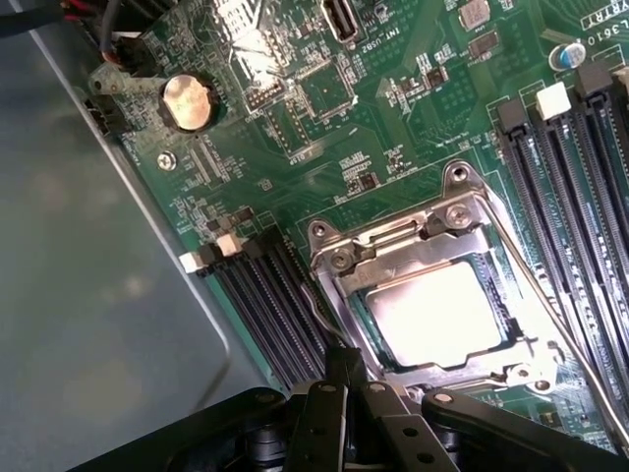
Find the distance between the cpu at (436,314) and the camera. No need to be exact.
147 millimetres
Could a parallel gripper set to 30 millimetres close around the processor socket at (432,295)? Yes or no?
No
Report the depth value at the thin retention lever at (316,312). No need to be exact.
168 millimetres
